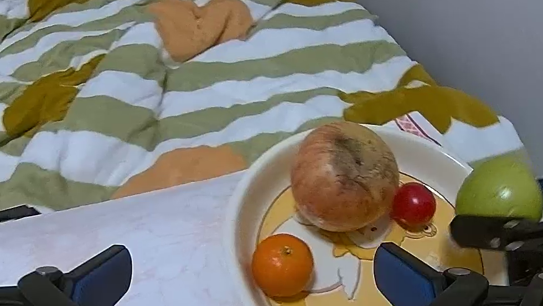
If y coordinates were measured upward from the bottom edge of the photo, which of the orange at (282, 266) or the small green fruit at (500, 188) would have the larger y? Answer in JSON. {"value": "the small green fruit"}
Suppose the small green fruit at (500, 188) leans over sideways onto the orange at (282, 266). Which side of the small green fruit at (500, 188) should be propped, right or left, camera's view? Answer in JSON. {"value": "left"}
